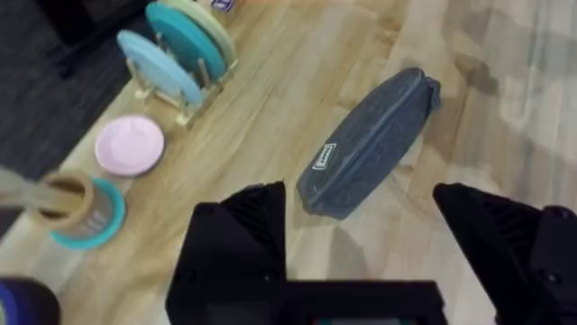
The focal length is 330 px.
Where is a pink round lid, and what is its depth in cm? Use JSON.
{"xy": [129, 149], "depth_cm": 40.6}
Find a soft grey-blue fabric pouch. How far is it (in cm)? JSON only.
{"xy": [361, 153], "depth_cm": 34.6}
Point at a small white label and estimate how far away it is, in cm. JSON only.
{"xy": [319, 166], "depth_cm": 38.0}
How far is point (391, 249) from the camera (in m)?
0.404
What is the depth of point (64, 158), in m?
1.285
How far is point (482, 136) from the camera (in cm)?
48.4
